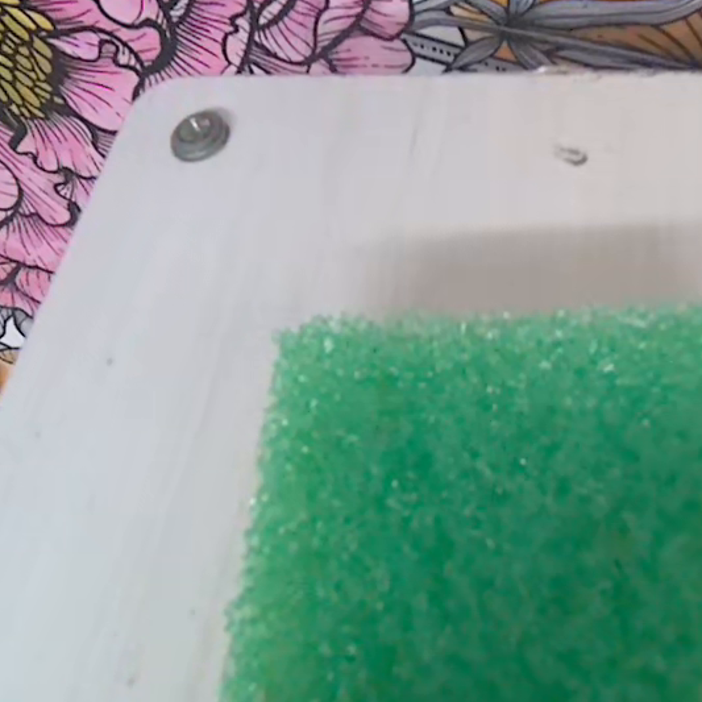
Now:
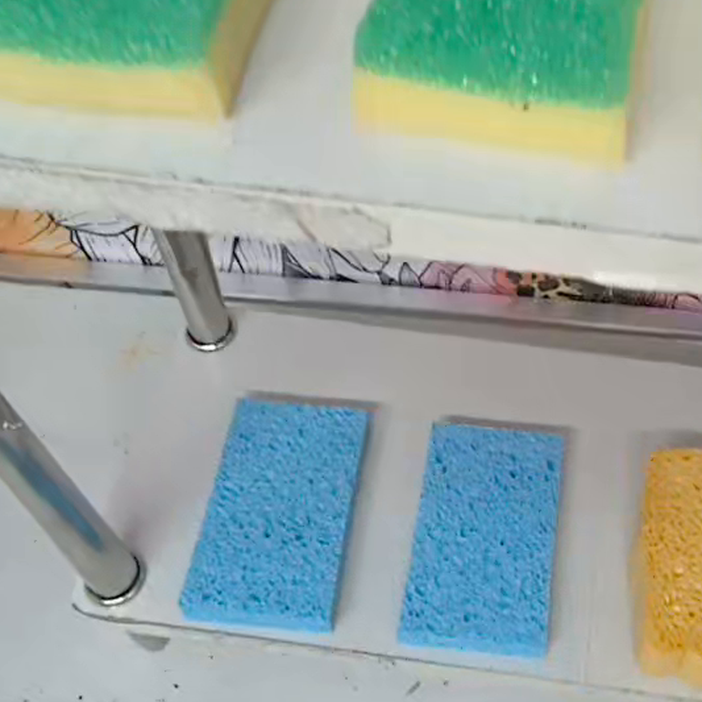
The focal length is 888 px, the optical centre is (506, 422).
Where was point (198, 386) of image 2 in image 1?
out of view
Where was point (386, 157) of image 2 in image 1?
out of view
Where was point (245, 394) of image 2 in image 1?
out of view
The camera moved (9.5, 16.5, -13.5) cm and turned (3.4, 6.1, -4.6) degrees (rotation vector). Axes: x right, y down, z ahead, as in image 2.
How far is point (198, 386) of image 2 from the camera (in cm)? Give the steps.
Match in image 1: out of view, so can't triangulate
Depth by eye ≈ 52.7 cm
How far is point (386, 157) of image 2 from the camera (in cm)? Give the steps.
Match in image 1: out of view, so can't triangulate
Depth by eye ≈ 21.7 cm
